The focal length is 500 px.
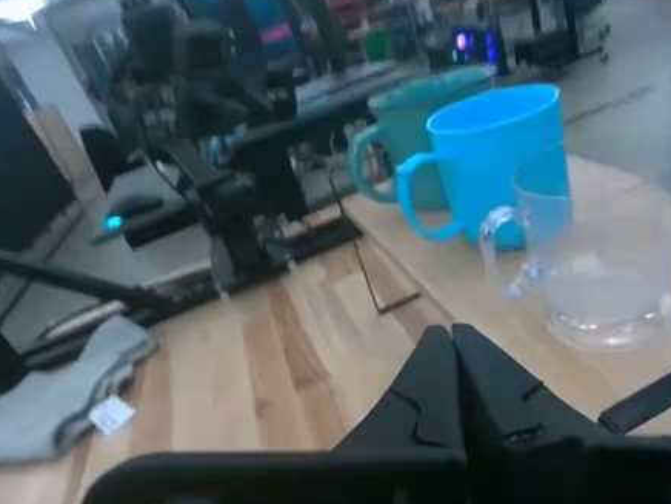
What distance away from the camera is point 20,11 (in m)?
4.705

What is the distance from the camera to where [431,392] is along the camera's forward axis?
0.072m

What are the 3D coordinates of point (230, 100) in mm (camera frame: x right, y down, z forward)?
(-109, -159, 545)

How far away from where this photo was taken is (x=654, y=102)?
3154mm

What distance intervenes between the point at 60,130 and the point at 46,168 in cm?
39.7

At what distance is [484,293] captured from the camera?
299mm

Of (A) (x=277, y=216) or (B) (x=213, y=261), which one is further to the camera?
(A) (x=277, y=216)

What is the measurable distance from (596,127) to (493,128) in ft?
11.134

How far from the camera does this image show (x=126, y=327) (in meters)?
0.702

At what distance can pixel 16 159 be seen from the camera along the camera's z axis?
15.289ft

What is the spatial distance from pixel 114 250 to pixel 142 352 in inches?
19.51

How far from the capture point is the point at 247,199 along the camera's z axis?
73.4 cm

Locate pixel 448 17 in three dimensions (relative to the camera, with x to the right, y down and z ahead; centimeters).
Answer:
(102.9, -211.9, 445.3)

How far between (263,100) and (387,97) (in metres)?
0.174

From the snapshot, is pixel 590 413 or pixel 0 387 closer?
pixel 590 413

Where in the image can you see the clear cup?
(599, 256)

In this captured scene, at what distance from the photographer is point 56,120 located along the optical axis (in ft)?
16.414

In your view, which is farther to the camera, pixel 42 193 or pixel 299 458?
pixel 42 193
